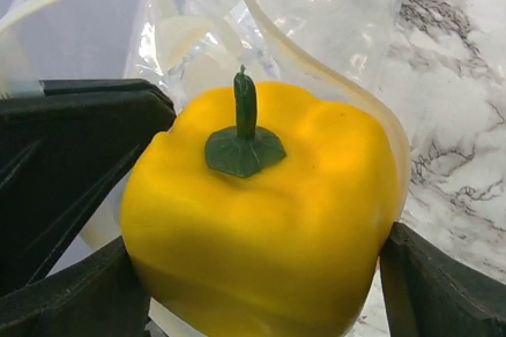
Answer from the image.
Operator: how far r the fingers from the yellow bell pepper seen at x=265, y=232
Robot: Approximately 0.047m.
